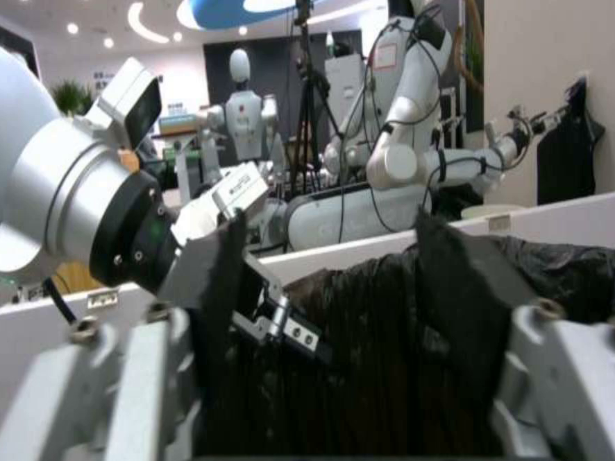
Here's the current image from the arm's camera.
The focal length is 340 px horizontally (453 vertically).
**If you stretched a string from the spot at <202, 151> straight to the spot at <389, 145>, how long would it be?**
Roughly 5.8 feet.

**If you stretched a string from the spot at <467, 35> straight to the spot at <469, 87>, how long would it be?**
Roughly 0.8 feet.

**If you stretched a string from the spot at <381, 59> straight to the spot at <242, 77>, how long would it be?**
Roughly 5.0 feet.

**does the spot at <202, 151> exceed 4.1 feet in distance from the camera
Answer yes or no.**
Yes.

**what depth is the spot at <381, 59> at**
Roughly 3.8 feet.

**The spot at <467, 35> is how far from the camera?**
Roughly 7.4 feet.

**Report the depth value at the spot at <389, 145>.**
Roughly 3.0 feet.

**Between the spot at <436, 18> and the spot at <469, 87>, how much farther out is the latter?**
Roughly 4.3 feet.

